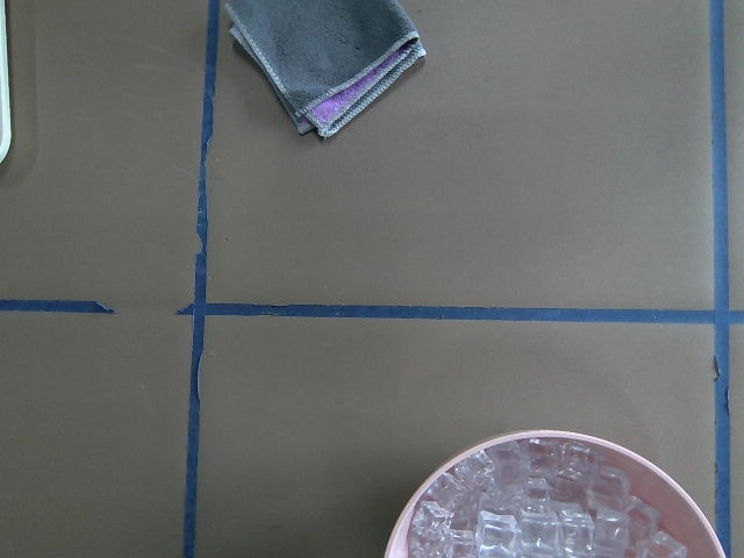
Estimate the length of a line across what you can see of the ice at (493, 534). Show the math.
Actual size ≈ 2.8 cm
Edges: (476, 534), (519, 534)
Apparent size = 519 − 476 = 43 px
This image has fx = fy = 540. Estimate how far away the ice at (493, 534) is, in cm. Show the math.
Depth = focal length × actual size / apparent size = 540 × 2.8 / 43 = 35.2 cm
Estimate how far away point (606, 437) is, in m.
0.40
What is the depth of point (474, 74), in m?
0.43
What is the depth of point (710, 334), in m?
0.40
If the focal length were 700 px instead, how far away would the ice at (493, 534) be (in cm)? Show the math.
Depth = focal length × actual size / apparent size = 700 × 2.8 / 43 = 45.6 cm
